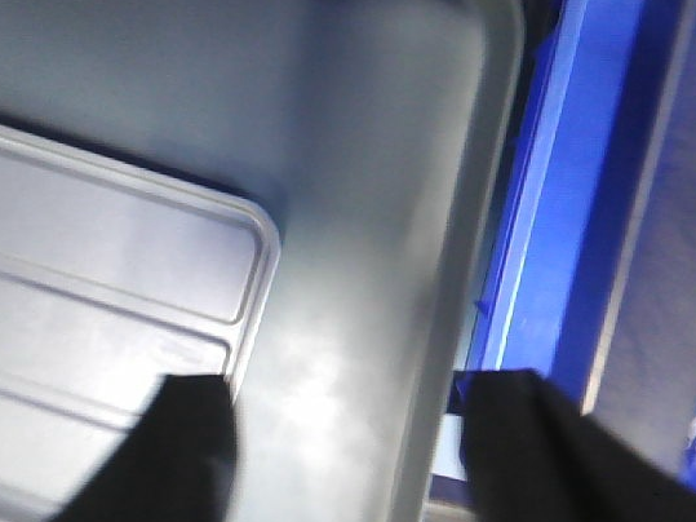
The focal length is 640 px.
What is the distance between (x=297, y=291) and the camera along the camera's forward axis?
0.242 metres

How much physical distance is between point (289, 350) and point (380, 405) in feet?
0.129

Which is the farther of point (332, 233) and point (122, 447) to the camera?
point (332, 233)

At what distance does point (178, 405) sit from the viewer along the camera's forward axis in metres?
0.097

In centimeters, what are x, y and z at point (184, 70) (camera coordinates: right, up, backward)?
(-6.1, 7.1, -23.5)

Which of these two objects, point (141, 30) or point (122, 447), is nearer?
point (122, 447)

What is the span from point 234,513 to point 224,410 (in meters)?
0.161

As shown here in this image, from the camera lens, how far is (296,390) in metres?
0.243

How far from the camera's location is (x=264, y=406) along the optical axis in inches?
9.63

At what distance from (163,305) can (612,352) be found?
0.526 feet

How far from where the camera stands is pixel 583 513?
0.077 meters

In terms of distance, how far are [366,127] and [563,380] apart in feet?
0.383

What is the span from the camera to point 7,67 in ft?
0.775

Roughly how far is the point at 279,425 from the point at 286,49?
14.1 centimetres

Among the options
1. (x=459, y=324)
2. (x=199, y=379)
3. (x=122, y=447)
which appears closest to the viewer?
(x=122, y=447)

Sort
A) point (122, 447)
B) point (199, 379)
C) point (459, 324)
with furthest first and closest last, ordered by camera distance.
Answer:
point (459, 324), point (199, 379), point (122, 447)

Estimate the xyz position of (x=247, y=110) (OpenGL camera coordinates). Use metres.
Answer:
(-0.037, 0.056, -0.236)

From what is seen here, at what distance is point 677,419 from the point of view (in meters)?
0.222

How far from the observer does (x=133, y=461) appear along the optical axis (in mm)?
84

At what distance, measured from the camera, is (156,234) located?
0.786ft

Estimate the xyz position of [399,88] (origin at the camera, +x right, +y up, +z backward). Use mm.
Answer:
(19, 64, -236)

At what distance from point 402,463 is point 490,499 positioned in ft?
0.522

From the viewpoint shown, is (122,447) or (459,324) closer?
(122,447)
